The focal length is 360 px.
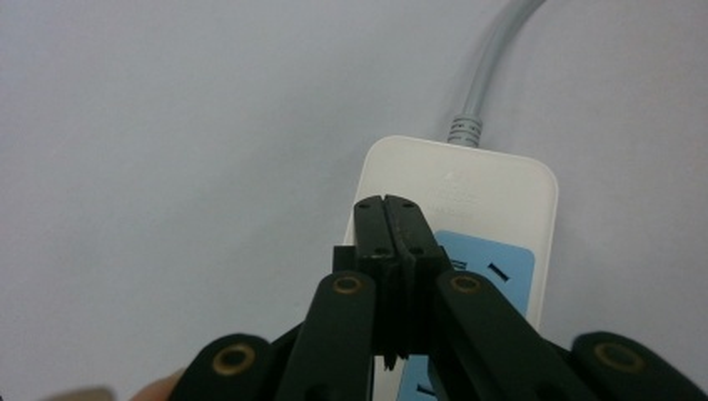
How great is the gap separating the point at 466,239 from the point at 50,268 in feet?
0.694

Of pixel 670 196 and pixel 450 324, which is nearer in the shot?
pixel 450 324

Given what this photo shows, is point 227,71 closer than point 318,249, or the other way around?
point 318,249

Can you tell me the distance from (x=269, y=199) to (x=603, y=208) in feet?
0.490

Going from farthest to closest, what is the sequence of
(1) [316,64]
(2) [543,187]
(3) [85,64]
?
(3) [85,64] > (1) [316,64] > (2) [543,187]

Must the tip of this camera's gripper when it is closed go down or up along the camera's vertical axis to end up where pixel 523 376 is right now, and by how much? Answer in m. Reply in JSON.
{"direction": "down", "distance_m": 0.018}

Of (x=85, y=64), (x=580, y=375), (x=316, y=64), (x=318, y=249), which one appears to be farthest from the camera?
(x=85, y=64)

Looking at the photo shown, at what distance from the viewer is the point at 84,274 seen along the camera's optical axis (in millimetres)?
186

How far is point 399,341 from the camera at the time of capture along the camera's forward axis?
3.12 inches

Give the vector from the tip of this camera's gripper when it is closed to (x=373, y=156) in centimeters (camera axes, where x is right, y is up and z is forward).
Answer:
(-0.2, 2.4, 3.2)

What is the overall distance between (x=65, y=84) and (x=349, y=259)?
238mm

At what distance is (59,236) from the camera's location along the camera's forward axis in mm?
195

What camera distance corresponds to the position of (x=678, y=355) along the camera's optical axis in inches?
5.25

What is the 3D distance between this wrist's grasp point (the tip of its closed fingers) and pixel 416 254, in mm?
35

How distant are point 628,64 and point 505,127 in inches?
2.48

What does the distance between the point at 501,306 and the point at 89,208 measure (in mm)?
216

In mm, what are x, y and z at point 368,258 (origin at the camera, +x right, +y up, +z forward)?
(3, -13, 79)

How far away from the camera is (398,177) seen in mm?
140

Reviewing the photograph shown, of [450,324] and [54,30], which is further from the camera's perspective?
[54,30]

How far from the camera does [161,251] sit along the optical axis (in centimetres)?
18.2

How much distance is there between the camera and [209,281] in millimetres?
174

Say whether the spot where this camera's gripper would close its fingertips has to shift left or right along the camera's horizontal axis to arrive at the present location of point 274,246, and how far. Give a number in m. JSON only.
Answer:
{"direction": "left", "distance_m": 0.048}

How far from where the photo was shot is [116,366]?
0.171 meters

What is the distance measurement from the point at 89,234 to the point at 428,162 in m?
0.181

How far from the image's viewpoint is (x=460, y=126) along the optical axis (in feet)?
0.498

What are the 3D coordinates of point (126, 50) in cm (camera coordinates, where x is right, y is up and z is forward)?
(-13.9, 9.2, 22.1)

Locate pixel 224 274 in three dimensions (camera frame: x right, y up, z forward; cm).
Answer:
(-6.1, -3.6, 17.3)
